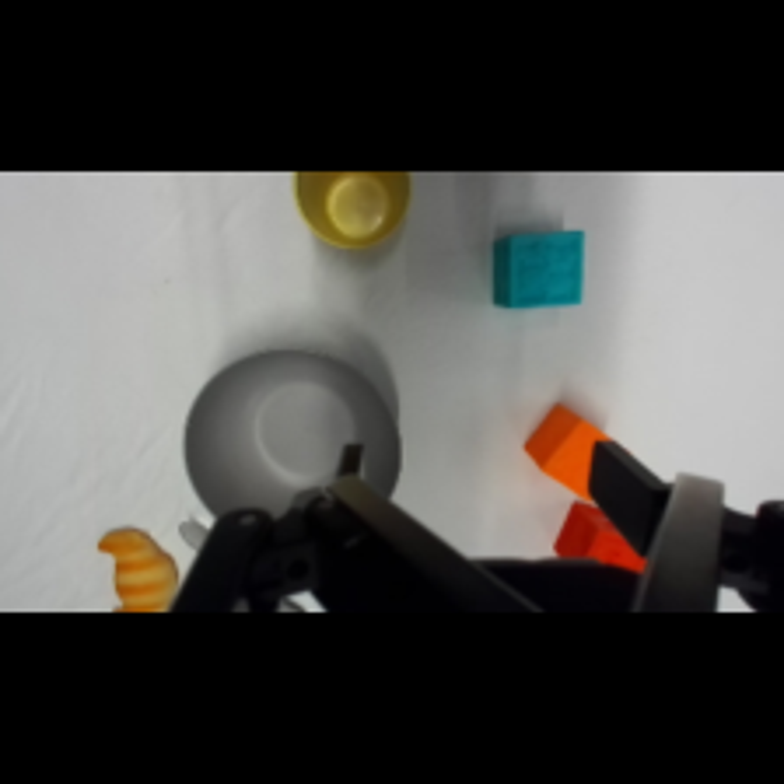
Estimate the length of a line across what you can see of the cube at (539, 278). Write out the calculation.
Actual span ≈ 5.4 cm
Opposite edges: (539, 232), (539, 306)
Span in pixels = 306 − 232 = 74 px
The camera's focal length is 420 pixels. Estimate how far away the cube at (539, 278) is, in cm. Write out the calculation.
Depth = focal length × actual span / span in pixels = 420 × 5.4 / 74 = 30.6 cm
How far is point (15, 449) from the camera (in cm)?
39.8
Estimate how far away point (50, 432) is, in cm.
39.6
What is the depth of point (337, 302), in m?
0.375
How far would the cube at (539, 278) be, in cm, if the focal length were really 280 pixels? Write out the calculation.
Depth = focal length × actual span / span in pixels = 280 × 5.4 / 74 = 20.4 cm
